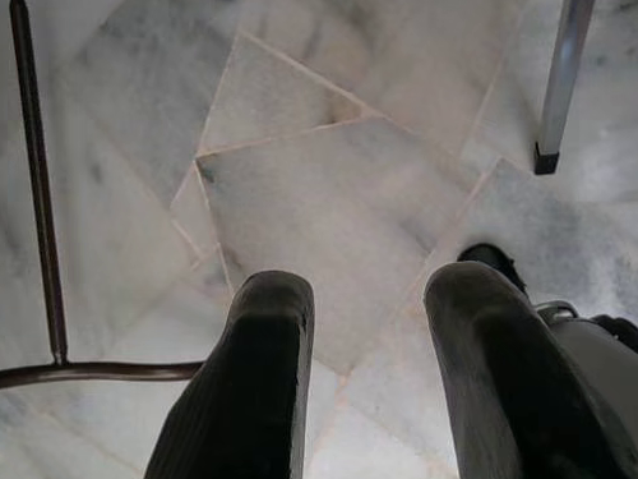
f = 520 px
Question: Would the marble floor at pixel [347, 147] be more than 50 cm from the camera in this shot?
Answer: yes

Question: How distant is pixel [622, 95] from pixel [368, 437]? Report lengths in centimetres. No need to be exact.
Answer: approximately 51 cm

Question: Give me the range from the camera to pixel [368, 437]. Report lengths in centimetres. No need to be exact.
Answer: approximately 66 cm

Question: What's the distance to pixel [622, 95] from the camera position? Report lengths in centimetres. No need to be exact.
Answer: approximately 56 cm

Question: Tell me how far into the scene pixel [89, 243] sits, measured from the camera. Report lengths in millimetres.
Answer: approximately 723 mm

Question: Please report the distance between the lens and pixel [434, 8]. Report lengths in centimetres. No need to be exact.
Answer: approximately 60 cm

